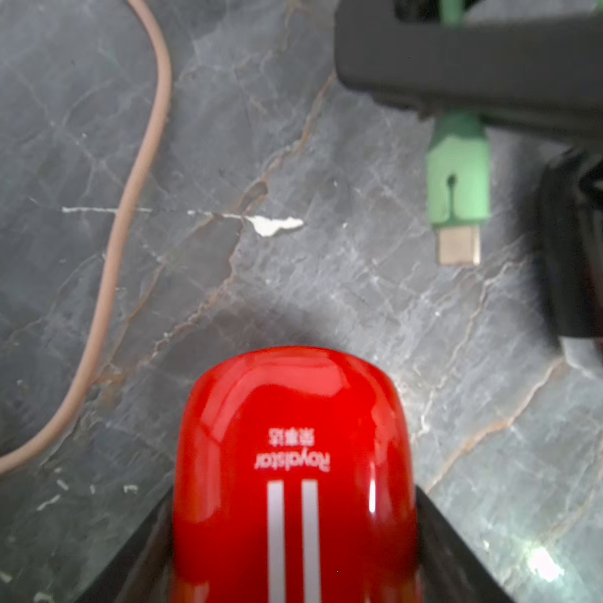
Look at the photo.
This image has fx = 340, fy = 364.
wrist-cam fingertip alignment to the red electric shaver: 0.0 in left, 1.3 in up
